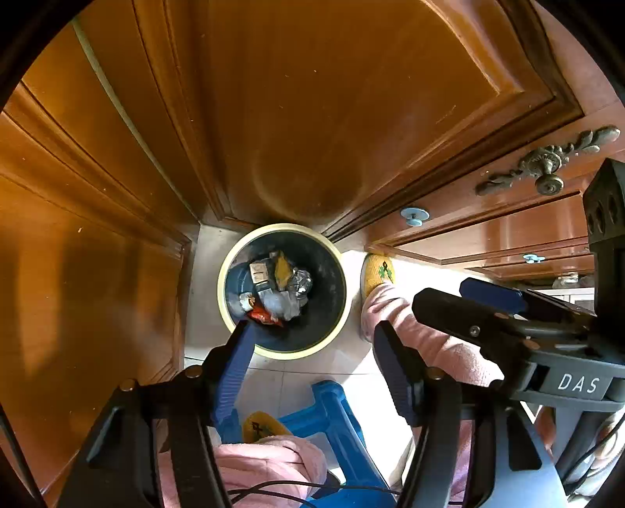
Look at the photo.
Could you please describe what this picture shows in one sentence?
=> A black gripper is held above a round bin with some rubbish in it, between glossy brown wooden panels, while a person in pink trousers and yellow footwear sits below on something blue.
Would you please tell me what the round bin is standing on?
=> The bin is standing on a light tiled floor.
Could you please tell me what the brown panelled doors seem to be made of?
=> They seem to be made of polished wood.
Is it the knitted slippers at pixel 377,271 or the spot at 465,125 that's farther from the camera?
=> Of the pair the knitted slippers at pixel 377,271 and the spot at 465,125, the one farther out is the knitted slippers at pixel 377,271.
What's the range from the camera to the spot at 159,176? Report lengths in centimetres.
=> Along the camera's viewing axis, the spot at 159,176 is 26.7 cm out.
